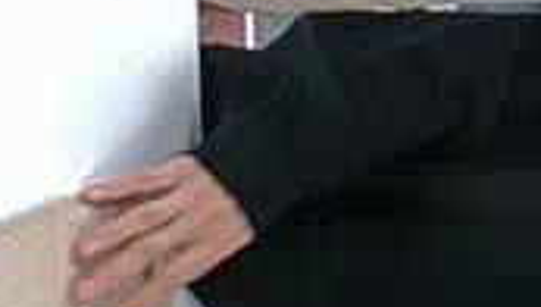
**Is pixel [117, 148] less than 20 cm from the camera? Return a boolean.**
false

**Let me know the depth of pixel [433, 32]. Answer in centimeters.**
57.8 cm

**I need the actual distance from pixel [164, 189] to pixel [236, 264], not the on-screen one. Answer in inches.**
5.3 in

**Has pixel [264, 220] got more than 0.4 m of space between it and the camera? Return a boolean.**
true

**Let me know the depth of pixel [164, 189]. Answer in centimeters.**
50.2 cm

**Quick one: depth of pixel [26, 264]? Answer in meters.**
0.420 m

